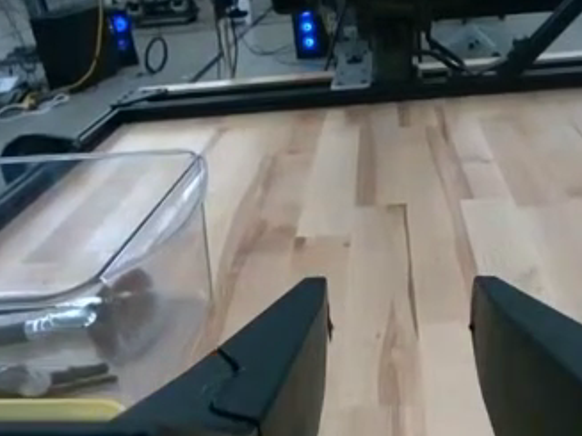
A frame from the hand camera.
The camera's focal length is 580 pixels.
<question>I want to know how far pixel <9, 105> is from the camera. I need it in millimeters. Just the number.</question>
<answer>4361</answer>
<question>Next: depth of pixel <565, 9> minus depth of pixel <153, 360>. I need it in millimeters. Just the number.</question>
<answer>295</answer>
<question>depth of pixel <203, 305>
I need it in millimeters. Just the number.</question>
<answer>391</answer>
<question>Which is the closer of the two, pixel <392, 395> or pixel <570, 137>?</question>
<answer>pixel <392, 395></answer>
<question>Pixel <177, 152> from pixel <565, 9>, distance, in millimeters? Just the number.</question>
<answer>484</answer>
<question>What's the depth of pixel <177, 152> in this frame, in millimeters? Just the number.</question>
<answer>661</answer>
